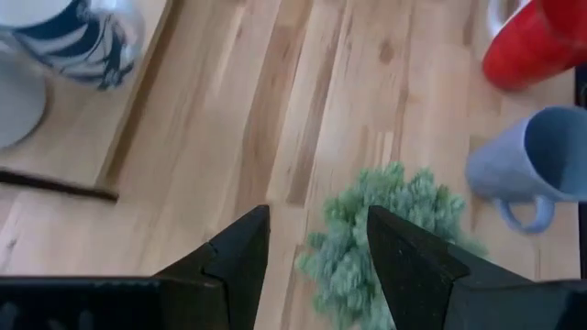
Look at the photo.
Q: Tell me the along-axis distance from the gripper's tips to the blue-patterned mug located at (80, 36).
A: Close to 15.9 centimetres.
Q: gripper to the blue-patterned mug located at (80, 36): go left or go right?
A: That's left.
